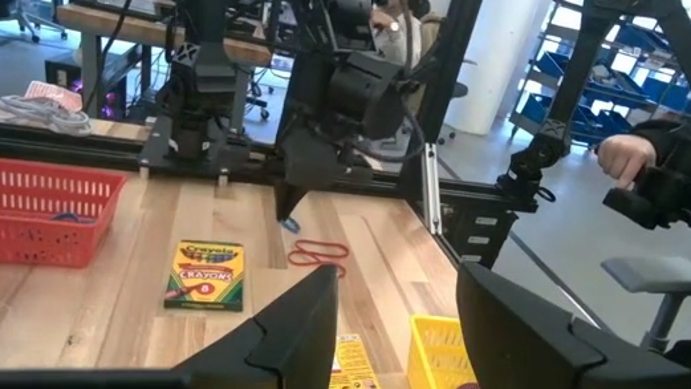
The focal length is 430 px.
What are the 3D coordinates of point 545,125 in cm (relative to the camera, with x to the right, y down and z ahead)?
(35.4, -12.2, 74.7)

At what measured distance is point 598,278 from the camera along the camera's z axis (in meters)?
2.53

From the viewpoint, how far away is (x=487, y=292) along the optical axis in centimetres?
8.5

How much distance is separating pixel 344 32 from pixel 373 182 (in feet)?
1.13

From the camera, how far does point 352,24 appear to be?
16.86 inches

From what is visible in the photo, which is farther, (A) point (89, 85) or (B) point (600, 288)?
(B) point (600, 288)

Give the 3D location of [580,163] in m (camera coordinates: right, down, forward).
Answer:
(2.821, -0.367, 5.034)

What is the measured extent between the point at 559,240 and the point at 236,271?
294.8 centimetres

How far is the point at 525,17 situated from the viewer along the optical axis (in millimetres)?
3842

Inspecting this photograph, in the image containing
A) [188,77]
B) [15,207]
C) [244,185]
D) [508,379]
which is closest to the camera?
[508,379]

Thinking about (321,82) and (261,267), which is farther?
(261,267)

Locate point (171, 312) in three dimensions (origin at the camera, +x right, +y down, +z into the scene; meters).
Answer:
(-0.160, 0.109, 0.398)

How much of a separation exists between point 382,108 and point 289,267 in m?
0.21

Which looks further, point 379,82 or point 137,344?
point 379,82

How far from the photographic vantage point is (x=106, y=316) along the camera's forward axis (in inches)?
14.86

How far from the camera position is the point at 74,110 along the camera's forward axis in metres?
0.63

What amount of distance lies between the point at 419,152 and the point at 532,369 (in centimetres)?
64.9

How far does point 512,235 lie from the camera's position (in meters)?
2.80

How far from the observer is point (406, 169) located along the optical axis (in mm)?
732

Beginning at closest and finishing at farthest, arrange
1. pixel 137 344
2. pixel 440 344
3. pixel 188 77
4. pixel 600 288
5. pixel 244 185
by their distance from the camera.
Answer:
pixel 137 344 → pixel 440 344 → pixel 188 77 → pixel 244 185 → pixel 600 288

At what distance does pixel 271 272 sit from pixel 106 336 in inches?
6.80

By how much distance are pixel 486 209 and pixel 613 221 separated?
3.41 metres

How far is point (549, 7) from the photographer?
13.619 ft
